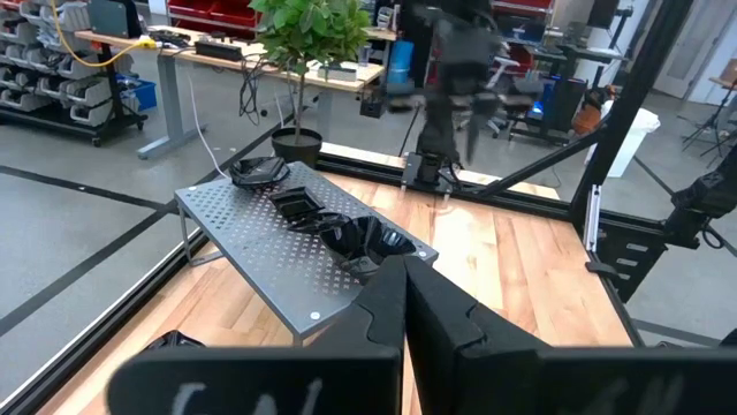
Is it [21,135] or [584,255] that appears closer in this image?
[584,255]

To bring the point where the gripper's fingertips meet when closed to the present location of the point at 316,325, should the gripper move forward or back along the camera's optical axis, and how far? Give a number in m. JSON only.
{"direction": "forward", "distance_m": 0.255}

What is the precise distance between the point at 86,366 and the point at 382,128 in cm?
334.2

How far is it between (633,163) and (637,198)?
88.6 cm

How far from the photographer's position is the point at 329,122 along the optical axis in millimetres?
3325

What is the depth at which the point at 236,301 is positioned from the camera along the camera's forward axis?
548 millimetres

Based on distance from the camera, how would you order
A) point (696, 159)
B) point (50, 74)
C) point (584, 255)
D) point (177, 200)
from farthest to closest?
point (696, 159)
point (50, 74)
point (584, 255)
point (177, 200)

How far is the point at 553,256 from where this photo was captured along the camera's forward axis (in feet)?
2.482

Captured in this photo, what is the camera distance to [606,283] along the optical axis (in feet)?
2.299

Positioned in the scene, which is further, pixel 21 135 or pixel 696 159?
pixel 696 159

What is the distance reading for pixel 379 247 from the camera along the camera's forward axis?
45.6cm

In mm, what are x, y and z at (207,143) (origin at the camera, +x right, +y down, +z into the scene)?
(-1310, -539, 2971)

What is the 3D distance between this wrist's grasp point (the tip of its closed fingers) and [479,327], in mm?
45

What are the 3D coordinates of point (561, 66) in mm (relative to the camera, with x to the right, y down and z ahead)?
(1801, -1372, 3512)

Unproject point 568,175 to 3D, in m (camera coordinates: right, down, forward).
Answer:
(1.573, -0.281, 2.968)

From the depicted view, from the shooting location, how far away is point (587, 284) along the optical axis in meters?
0.694

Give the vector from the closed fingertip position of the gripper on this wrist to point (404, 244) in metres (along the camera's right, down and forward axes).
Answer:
(0.030, 0.022, 0.339)

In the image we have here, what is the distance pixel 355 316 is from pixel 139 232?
226.5cm

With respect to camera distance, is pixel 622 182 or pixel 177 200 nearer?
pixel 177 200

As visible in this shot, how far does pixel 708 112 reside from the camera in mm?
4823

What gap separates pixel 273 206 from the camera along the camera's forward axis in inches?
20.77

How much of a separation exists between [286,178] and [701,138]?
5.843m

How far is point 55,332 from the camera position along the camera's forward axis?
56.00 inches

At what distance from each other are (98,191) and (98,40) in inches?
36.07

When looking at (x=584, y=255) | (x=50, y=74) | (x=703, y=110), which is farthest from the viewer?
(x=703, y=110)

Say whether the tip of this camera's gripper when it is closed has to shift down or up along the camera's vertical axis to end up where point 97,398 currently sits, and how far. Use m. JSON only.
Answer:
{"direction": "down", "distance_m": 0.187}

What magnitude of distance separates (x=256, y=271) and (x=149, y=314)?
21.4 centimetres
